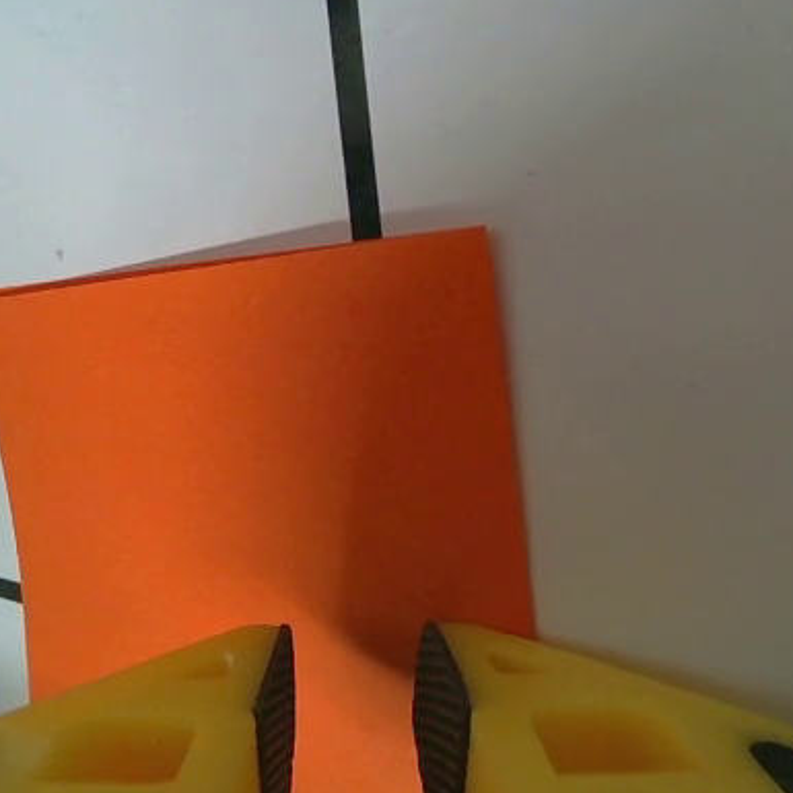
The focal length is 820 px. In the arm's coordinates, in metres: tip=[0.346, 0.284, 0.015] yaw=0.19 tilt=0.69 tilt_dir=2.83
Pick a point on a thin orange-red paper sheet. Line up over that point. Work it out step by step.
Thin orange-red paper sheet: pixel (270, 437)
Going straight down, the gripper lands at: (383, 648)
Offset right in the picture ~ -0.016 m
Offset up in the picture ~ 0.024 m
Picture right, in the arm's axes = (cos(yaw), sin(yaw)) = (cos(0.19), sin(0.19)) = (0.982, 0.189)
Picture up, in the arm's axes = (-sin(yaw), cos(yaw)) = (-0.189, 0.982)
Move = offset right * picture right + offset up * picture up = -0.016 * (0.982, 0.189) + 0.024 * (-0.189, 0.982) = (-0.020, 0.021) m
New position = tip + move = (0.346, 0.284) + (-0.020, 0.021) = (0.326, 0.305) m
Distance to move = sqrt((-0.020)**2 + 0.021**2) = 0.029 m
Lined up before the move (within 0.02 m)? 0.029 >= 0.02, so no
